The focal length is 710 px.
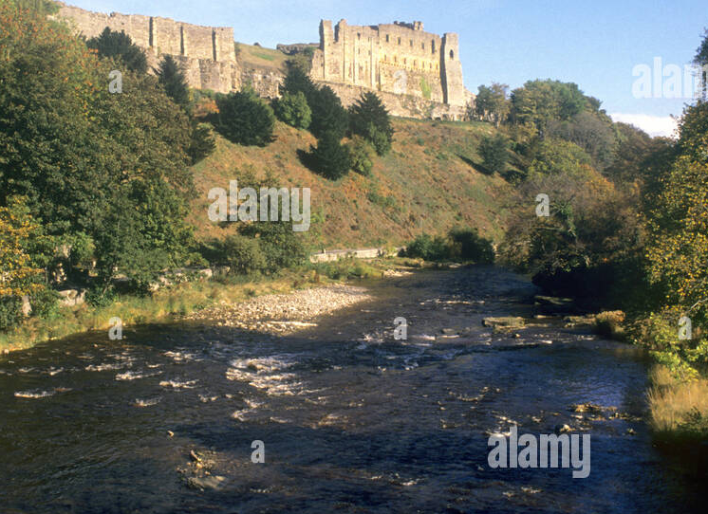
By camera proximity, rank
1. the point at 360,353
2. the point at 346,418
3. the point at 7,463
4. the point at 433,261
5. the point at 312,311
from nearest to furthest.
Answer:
the point at 7,463
the point at 346,418
the point at 360,353
the point at 312,311
the point at 433,261

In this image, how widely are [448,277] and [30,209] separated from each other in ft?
91.1

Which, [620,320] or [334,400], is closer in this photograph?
[334,400]

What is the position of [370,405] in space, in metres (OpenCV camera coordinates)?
(0.38, 3.86, 18.70)

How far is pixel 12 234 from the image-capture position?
2462 centimetres

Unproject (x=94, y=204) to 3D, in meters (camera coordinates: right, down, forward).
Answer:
(-11.08, -2.25, 29.08)

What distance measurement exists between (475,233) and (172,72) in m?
27.0

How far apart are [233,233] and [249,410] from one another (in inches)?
985

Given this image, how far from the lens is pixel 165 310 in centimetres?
3098

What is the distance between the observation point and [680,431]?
54.7ft

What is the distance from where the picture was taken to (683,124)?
25.2m

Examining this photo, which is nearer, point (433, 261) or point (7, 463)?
point (7, 463)

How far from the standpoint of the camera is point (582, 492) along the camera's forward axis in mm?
13789

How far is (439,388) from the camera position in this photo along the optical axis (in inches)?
806

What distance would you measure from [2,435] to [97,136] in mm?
19247

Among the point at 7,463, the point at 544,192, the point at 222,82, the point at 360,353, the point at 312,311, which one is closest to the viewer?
the point at 7,463

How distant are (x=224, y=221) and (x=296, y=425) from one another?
32.2 m

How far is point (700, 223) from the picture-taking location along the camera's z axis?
52.5ft

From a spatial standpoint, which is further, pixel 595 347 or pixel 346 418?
pixel 595 347

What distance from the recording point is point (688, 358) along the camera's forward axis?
1836cm

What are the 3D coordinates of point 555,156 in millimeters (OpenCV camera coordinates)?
(19942, -10195, 74600)

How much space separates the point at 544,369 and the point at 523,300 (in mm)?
15023

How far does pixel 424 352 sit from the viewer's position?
2494 centimetres
